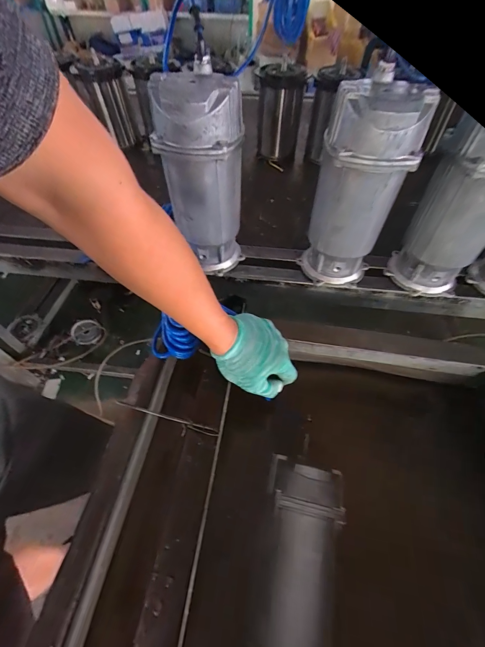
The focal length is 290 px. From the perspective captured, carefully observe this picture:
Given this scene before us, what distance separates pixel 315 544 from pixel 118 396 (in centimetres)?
108.3

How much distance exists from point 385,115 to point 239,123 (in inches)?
7.73

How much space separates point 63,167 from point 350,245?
0.433 meters

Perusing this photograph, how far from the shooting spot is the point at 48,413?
495mm

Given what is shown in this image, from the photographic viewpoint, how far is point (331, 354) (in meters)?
0.519

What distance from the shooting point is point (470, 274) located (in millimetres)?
593

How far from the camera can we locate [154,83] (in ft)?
1.304

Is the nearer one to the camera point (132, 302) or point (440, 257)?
point (440, 257)

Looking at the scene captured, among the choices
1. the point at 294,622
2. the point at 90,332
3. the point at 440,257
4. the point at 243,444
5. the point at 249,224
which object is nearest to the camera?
the point at 294,622

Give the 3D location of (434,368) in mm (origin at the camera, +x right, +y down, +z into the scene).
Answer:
(331, 77, 505)

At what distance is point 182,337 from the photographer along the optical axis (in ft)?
1.447

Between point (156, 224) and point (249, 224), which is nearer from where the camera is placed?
point (156, 224)

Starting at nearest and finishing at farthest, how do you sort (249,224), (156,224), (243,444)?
(156,224), (243,444), (249,224)

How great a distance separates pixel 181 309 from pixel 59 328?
1.553 m

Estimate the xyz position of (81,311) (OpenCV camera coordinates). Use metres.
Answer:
(-0.875, -0.062, 1.588)

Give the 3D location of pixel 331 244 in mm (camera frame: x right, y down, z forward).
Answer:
(155, -137, 509)

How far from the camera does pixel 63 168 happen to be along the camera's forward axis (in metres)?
0.196

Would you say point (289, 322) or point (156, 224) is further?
point (289, 322)

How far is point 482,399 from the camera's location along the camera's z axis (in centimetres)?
51.2

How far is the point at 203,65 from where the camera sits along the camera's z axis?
0.414 metres

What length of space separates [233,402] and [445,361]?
15.05 inches

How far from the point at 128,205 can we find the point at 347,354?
1.384ft

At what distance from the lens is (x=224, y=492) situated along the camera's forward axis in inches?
21.56
